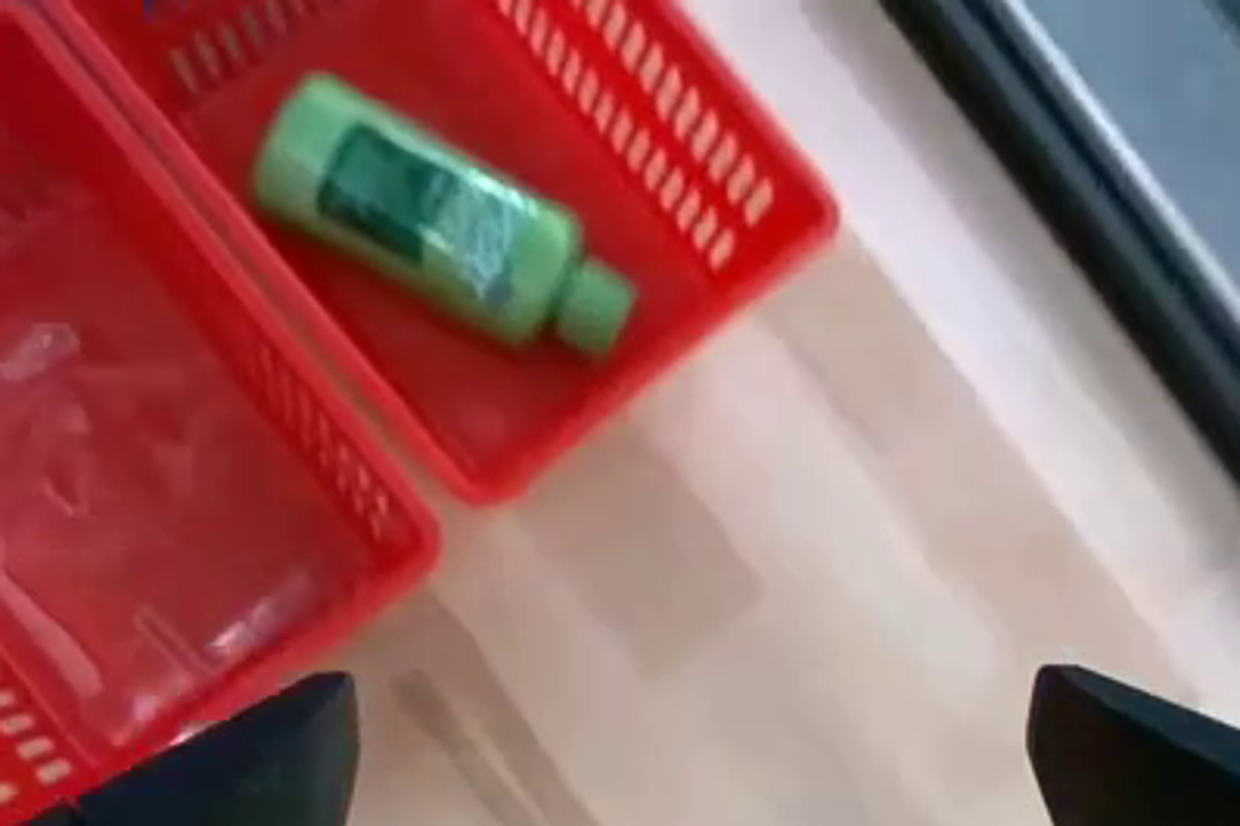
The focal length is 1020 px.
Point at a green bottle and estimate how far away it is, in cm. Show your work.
Location: (362, 175)
Edges: (271, 127), (624, 324)
Size in pixels = sqrt((624 - 271)^2 + (324 - 127)^2) = 404 px
True size: about 9.7 cm
Depth = focal length * true size / size in pixels = 1020 * 9.7 / 404 = 24.5 cm
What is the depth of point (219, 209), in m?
0.21
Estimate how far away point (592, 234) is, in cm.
27.9
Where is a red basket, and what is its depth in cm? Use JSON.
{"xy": [29, 495], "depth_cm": 25.0}
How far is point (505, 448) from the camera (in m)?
0.27
